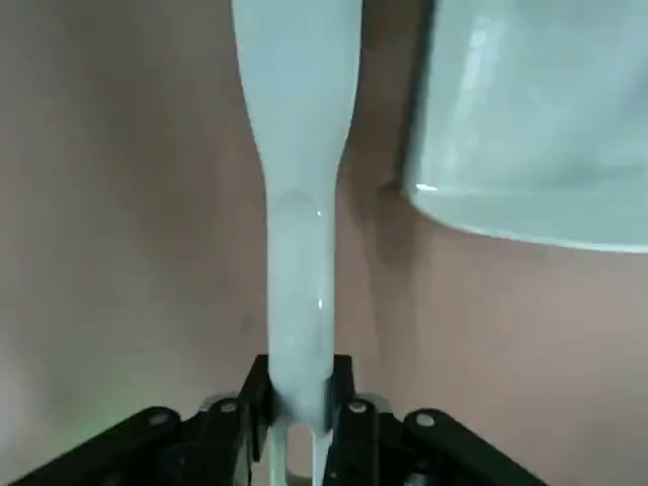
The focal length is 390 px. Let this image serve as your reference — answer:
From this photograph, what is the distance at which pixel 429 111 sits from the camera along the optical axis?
169 millimetres

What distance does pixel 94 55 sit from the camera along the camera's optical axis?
174mm

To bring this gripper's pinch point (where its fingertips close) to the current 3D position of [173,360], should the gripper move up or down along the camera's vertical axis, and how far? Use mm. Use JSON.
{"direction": "down", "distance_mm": 26}

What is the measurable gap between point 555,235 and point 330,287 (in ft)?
0.41

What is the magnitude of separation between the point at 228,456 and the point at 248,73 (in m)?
0.10

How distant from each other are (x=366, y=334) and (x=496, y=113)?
14.1cm

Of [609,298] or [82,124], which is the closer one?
[82,124]

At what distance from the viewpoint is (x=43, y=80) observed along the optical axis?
18.1 cm

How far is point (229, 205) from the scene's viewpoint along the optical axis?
8.06 inches

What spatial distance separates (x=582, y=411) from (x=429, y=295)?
5.66 inches

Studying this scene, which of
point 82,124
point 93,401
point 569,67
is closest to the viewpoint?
point 569,67

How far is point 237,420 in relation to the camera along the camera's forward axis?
0.10 m

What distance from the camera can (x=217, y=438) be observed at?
0.09 meters

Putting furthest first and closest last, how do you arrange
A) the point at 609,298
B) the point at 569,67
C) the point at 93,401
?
the point at 93,401, the point at 609,298, the point at 569,67

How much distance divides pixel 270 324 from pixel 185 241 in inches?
4.32

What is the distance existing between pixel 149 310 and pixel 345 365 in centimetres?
15.7

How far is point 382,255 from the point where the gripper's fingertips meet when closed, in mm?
83

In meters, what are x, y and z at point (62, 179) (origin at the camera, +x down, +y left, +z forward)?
(-0.036, 0.139, 0.205)

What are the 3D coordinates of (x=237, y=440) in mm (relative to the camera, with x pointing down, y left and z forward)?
(47, 22, 96)

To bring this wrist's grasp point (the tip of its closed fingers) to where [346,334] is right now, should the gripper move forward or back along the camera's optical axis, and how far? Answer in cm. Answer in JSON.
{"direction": "forward", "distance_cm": 8.6}

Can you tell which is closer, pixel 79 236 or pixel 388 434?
pixel 388 434

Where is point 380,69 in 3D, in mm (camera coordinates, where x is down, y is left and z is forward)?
(-78, -24, 169)

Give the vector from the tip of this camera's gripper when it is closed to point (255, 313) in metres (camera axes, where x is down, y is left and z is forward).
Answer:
(-0.011, 0.034, 0.083)

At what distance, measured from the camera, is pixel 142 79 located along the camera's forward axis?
0.18 m

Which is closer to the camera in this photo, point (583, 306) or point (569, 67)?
point (569, 67)

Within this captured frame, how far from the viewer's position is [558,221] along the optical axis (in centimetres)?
18.6

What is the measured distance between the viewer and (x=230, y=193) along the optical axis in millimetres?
202
